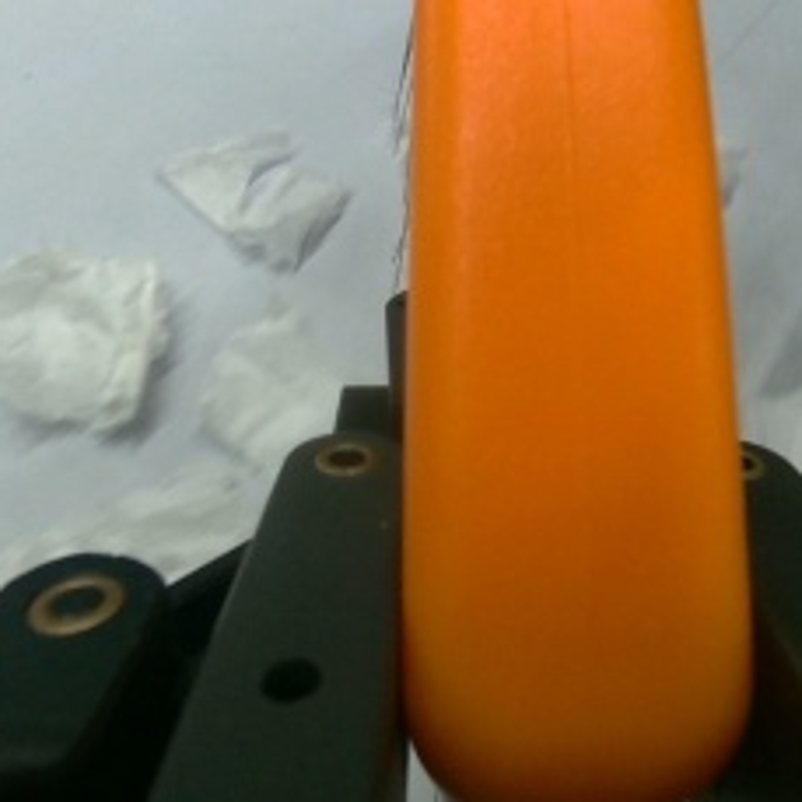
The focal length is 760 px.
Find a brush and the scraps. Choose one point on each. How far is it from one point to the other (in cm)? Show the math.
Brush: at (576, 436), depth ≈ 6.3 cm
Scraps: at (68, 334), depth ≈ 19.5 cm
Offset in the image plane ≈ 11.0 cm
Depth offset = 19.5 − 6.3 = 13.2 cm
Distance = √(offset in the image plane² + depth offset²) = √(11.0² + 13.2²) = 17.2 cm
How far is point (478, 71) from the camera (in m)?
0.07
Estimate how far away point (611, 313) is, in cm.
6.5
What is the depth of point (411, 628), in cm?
6.4
